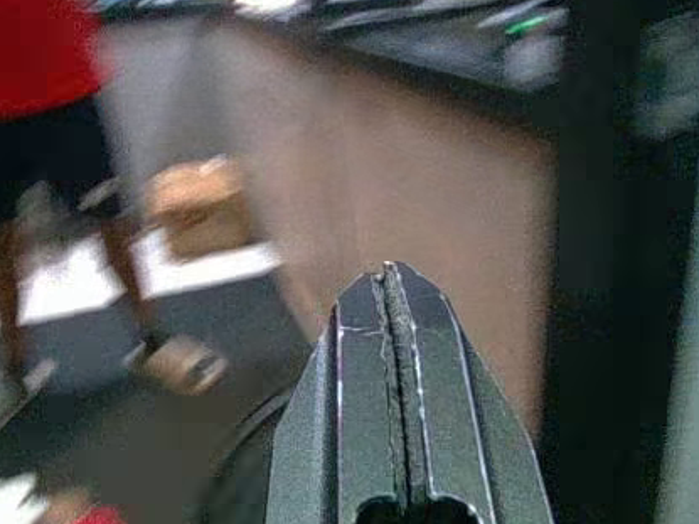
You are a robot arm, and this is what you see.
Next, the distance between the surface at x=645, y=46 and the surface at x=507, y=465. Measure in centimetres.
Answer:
43.6 centimetres
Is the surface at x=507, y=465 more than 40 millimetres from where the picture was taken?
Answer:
yep
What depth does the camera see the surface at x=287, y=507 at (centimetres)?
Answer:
7.1 centimetres
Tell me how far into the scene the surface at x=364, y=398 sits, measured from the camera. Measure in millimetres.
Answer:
81 millimetres
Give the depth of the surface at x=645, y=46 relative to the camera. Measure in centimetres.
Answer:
44.3 centimetres
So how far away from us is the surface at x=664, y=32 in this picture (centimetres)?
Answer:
43.1 centimetres
